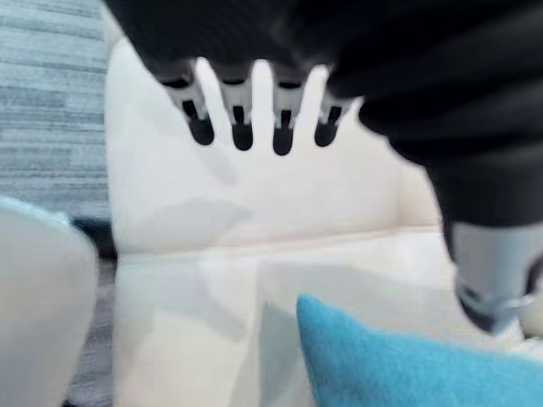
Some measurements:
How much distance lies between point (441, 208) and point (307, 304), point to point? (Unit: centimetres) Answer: Best guess: 16.0 centimetres.
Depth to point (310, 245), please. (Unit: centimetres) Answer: Looks like 24.2 centimetres.
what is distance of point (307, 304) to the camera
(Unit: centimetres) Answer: That's 21.7 centimetres.
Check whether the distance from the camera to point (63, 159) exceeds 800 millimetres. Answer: No.
